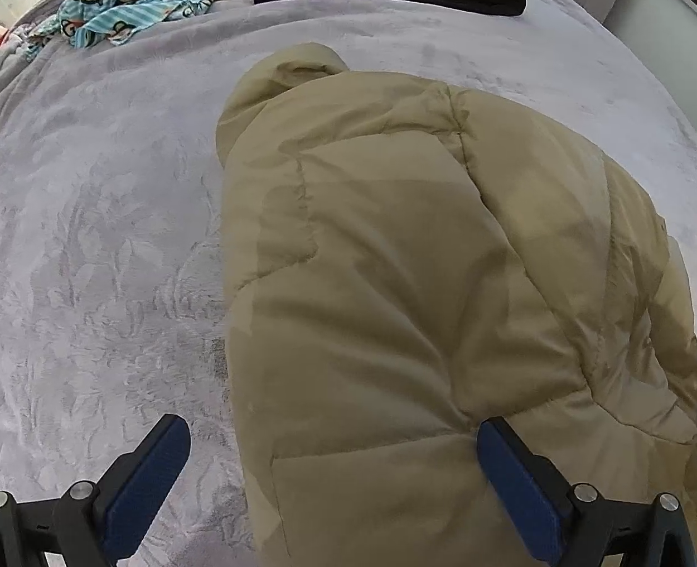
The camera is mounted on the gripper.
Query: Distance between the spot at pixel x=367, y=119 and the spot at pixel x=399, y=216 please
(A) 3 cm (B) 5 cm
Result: (B)
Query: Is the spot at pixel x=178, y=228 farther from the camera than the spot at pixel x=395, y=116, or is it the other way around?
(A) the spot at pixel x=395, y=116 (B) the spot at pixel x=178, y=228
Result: (B)
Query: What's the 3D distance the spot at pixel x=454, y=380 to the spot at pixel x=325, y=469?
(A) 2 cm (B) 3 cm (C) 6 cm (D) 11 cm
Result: (C)
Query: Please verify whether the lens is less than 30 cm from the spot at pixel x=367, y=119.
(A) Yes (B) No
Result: (A)
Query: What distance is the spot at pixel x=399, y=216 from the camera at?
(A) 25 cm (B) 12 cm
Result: (B)
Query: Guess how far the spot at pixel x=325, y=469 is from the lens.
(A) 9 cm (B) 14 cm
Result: (A)
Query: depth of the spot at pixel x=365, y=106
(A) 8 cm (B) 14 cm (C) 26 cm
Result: (B)
